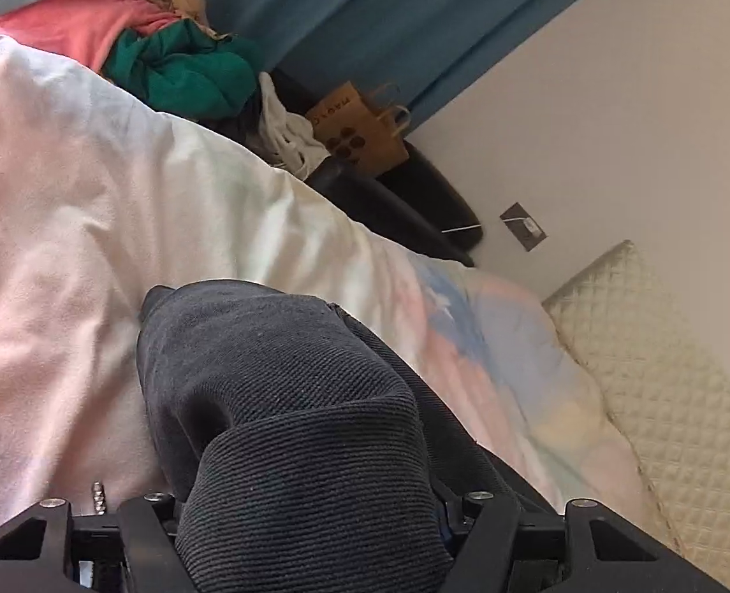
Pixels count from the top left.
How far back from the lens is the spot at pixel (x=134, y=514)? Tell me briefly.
Maybe 0.3 feet.
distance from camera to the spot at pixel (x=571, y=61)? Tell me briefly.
Approximately 5.2 feet.
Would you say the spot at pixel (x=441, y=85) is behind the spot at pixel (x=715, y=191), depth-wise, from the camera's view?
Yep.
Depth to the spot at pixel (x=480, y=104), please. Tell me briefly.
It's roughly 5.8 feet from the lens.
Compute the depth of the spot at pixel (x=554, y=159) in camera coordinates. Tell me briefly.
It's roughly 5.1 feet from the lens.
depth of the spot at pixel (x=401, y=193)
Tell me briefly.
Close to 5.3 feet.
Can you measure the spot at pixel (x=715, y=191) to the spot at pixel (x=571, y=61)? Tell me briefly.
I get 2.4 feet.
